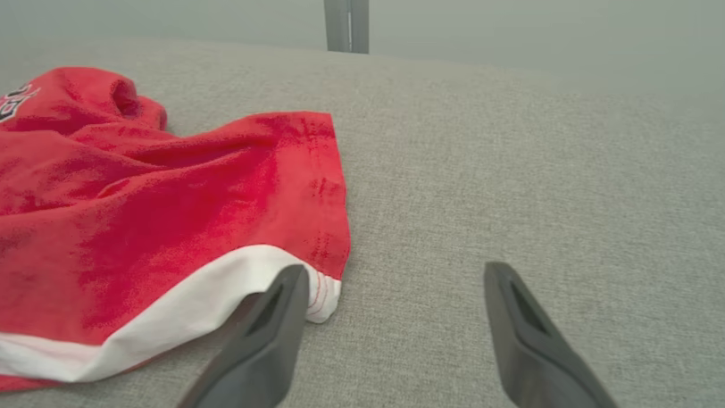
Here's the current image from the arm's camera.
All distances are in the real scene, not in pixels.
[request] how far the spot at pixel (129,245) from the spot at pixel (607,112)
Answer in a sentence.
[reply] The spot at pixel (129,245) and the spot at pixel (607,112) sit about 34.9 centimeters from each other.
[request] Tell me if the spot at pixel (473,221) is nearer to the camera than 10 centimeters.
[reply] no
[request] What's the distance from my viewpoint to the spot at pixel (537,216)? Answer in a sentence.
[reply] The picture puts the spot at pixel (537,216) at a depth of 24.7 centimeters.
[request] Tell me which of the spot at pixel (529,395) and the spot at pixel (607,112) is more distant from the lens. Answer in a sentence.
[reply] Between the spot at pixel (529,395) and the spot at pixel (607,112), the greater distance from the camera belongs to the spot at pixel (607,112).
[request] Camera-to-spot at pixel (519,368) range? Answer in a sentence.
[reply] The range from the camera to the spot at pixel (519,368) is 8.1 centimeters.
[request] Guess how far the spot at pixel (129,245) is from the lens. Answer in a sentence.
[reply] Seen from the camera, the spot at pixel (129,245) lies at a depth of 19.8 centimeters.
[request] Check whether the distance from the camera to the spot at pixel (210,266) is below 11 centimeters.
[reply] no
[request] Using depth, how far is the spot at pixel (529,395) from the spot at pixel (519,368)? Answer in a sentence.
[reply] In the real scene, the spot at pixel (529,395) and the spot at pixel (519,368) are separated by 0.5 centimeters, point to point.
